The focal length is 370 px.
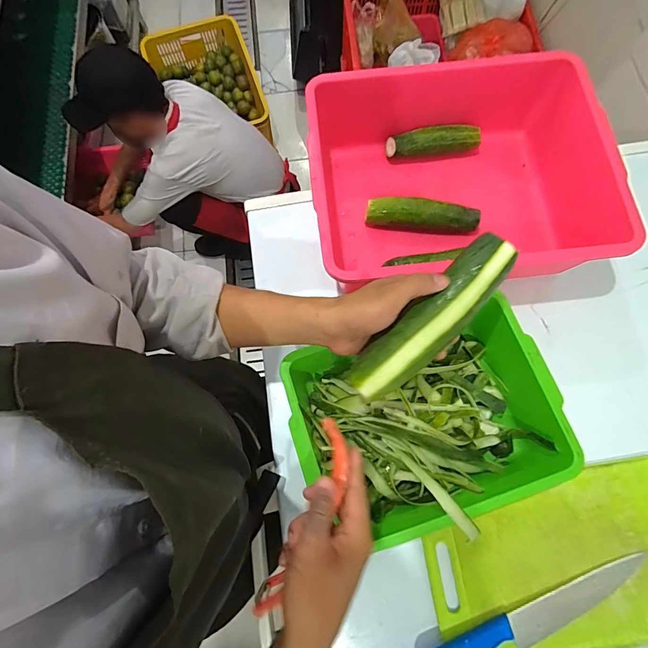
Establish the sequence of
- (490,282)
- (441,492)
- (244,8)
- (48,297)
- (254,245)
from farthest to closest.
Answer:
(244,8)
(254,245)
(441,492)
(490,282)
(48,297)

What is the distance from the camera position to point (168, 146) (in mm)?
1075

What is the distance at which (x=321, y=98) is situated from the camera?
54.5 cm

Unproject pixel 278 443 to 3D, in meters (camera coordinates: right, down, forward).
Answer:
(-0.064, 0.169, 0.526)

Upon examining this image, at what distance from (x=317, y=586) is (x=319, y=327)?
8.38 inches

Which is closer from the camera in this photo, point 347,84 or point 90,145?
point 347,84

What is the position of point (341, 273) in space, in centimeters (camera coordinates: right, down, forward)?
(2.1, -6.1, 45.0)

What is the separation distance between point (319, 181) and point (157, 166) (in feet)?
2.710

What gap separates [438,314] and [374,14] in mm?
1406

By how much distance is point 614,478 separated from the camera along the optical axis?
1.614ft

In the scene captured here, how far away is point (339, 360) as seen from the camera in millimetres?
525

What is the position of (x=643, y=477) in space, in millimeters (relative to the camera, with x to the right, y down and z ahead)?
(419, 201, 489)

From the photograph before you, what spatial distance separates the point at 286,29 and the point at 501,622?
100.78 inches

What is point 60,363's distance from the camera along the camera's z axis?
18.9 centimetres

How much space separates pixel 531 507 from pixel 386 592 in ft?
0.715

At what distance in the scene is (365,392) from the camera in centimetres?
37.2

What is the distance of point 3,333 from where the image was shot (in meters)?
0.170

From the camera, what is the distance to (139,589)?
20.4 centimetres

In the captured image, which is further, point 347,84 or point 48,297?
point 347,84

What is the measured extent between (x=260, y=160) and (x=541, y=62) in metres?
0.887

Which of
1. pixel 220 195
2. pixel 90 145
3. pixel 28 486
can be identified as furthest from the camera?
pixel 90 145

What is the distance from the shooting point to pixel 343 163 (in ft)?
2.069

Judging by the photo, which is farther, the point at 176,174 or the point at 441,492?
the point at 176,174
